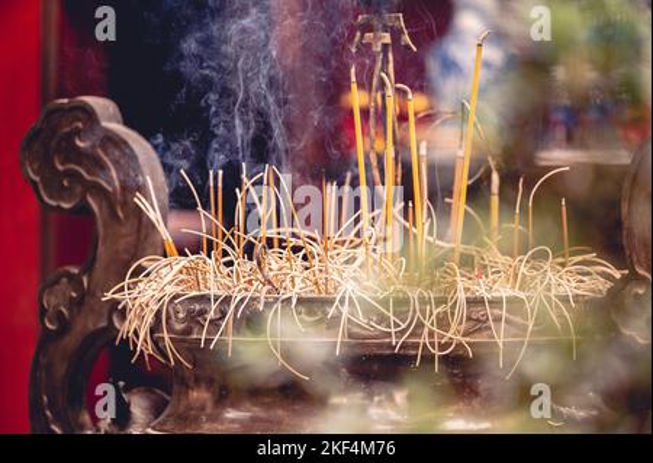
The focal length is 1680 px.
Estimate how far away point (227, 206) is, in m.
1.586
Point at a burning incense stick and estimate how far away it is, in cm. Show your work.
Location: (467, 150)
Edge pixels: (456, 263), (482, 34)
Size in the image = √((482 − 456)² + (263 − 34)²) = 230 px
Actual size ≈ 21.3 cm
Distance from the camera = focal length × actual size / size in the image = 1680 × 21.3 / 230 = 155.6 cm
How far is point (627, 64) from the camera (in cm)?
156.2
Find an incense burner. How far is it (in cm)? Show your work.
Location: (238, 359)
Edge pixels: (25, 176), (482, 428)
Size in the image = √((482 − 25)² + (428 − 176)²) = 522 px
Actual size ≈ 47.4 cm
Distance from the camera = focal length × actual size / size in the image = 1680 × 47.4 / 522 = 152.6 cm
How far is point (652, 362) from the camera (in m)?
1.526
